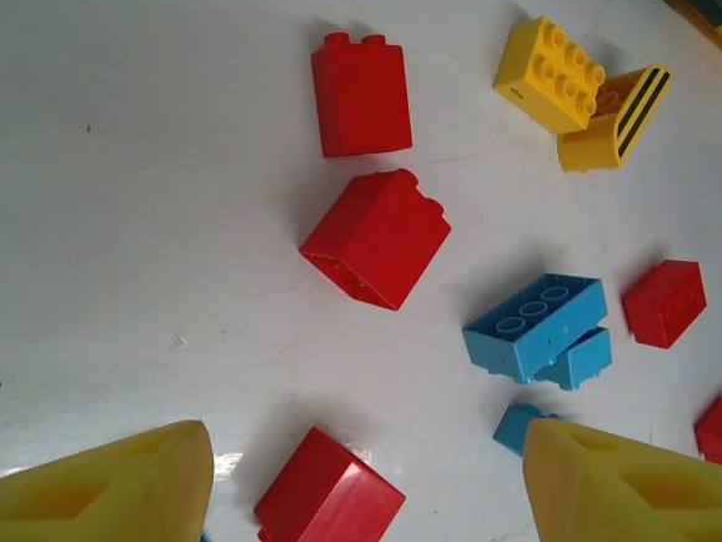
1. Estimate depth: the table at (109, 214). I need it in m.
~0.152 m
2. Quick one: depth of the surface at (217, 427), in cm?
~17.4 cm
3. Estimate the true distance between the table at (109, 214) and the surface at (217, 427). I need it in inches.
~3.2 in
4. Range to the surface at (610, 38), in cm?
~26.7 cm
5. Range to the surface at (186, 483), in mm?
~84 mm
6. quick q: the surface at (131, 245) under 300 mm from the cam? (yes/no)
yes
